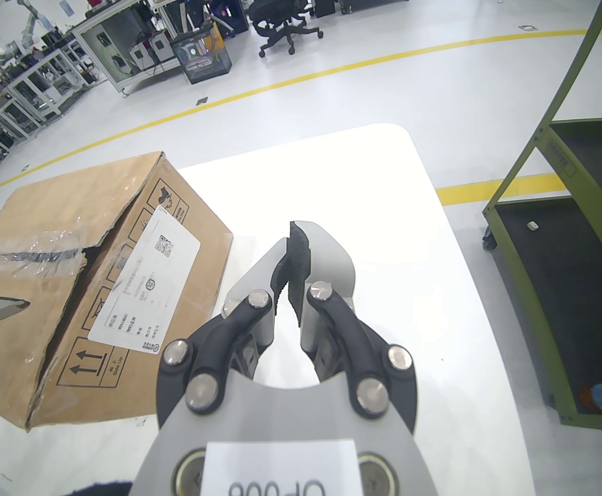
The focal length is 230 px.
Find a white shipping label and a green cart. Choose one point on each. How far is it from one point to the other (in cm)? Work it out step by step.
White shipping label: at (145, 290), depth: about 21.2 cm
Green cart: at (523, 300), depth: about 60.2 cm
Offset in the image plane: about 83.1 cm
Depth offset = 60.2 - 21.2 = 39.0 cm
Straight-line distance = sqrt(offset in the image plane^2 + depth offset^2) = sqrt(83.1^2 + 39.0^2) = 91.8 cm
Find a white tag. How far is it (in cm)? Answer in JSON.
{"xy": [277, 469], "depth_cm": 4.6}
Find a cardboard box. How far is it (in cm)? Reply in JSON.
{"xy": [57, 244], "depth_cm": 19.4}
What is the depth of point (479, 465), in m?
0.162
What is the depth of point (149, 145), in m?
1.948
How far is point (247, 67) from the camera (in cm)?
228.1
